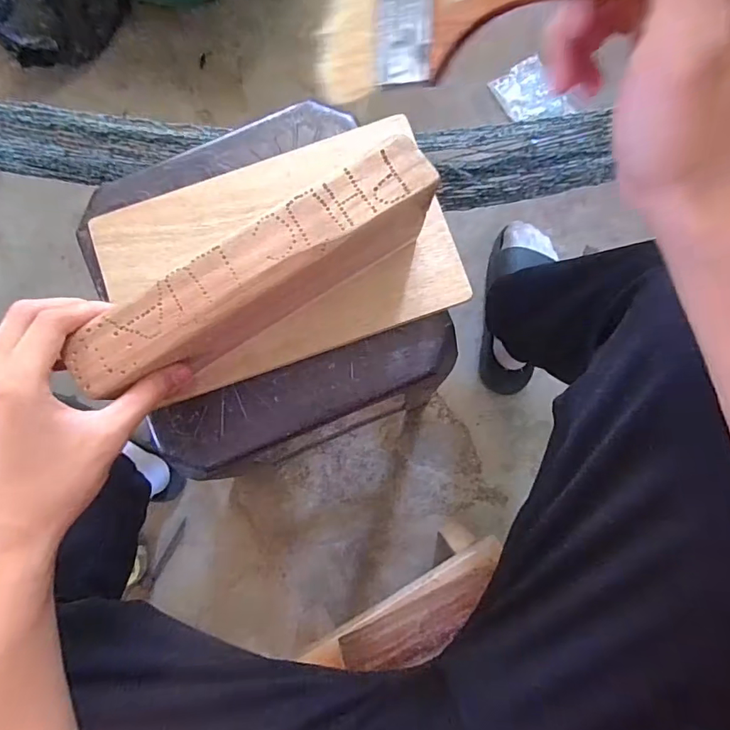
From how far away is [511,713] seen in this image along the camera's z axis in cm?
34.4

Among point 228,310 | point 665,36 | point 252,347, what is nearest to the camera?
point 665,36

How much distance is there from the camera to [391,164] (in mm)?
280

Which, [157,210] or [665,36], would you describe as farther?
[157,210]

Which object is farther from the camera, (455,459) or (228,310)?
(455,459)

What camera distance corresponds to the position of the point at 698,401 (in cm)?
30.1

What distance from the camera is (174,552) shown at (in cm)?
79.5

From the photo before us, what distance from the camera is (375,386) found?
1.265ft

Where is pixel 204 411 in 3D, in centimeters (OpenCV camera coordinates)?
(-12.7, 3.6, 37.4)

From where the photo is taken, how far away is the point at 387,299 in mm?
375

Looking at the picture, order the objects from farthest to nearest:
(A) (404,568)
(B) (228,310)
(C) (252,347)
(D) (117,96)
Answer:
1. (D) (117,96)
2. (A) (404,568)
3. (C) (252,347)
4. (B) (228,310)

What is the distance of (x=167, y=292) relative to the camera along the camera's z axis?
269mm

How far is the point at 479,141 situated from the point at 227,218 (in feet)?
1.218

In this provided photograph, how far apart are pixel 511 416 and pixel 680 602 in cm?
50.8

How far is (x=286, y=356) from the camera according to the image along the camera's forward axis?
37.2cm

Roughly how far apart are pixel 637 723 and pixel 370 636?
1.100 feet

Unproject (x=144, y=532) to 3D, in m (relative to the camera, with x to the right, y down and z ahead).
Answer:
(-0.367, 0.277, 0.784)

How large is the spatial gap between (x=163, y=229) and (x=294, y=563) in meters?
0.611

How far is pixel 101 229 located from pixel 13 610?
0.886 ft

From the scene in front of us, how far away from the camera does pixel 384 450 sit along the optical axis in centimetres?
82.1

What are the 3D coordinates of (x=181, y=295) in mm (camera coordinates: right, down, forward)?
(-105, -40, 269)

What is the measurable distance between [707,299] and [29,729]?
402 millimetres

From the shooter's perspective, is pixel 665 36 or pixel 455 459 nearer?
pixel 665 36
